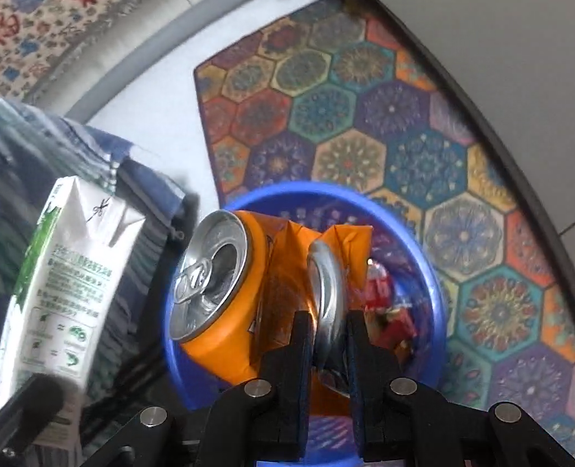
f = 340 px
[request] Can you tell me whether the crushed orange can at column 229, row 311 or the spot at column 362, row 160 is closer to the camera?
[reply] crushed orange can at column 229, row 311
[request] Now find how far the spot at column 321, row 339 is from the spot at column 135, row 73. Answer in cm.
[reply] 103.2
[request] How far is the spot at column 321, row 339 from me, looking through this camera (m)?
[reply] 0.110
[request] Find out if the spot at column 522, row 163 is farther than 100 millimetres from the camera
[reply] yes
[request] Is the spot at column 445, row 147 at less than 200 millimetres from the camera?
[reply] no
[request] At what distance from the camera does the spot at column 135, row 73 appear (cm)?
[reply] 86.9
